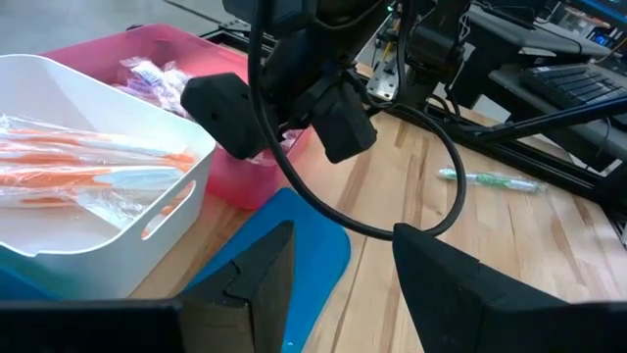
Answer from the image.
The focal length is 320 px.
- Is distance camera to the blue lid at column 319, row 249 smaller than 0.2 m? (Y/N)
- N
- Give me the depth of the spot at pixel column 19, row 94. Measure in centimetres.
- 27.4 cm
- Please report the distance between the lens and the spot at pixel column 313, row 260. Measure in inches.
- 11.5 in
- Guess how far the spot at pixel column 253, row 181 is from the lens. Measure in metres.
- 0.288 m
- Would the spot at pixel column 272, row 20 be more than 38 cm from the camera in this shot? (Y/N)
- N
